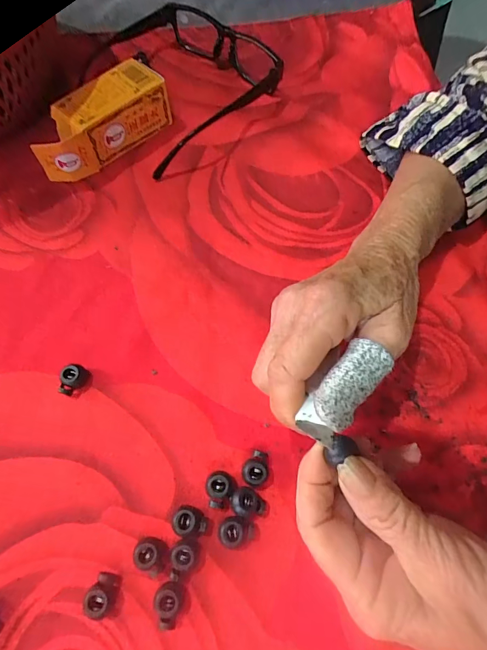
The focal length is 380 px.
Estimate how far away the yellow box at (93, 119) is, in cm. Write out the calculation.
Edges: (37, 160), (165, 82)
Real span ≈ 11.8 cm
Apparent span = √((165 - 37)² + (160 - 82)²) = 150 px
Distance from the camera = focal length · real span / apparent span = 380 · 11.8 / 150 = 29.9 cm
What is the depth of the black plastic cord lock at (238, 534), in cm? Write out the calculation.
Edges: (218, 532), (255, 532)
Real span ≈ 2.0 cm
Apparent span = 255 - 218 = 37 px
Distance from the camera = focal length · real span / apparent span = 380 · 2.0 / 37 = 20.5 cm
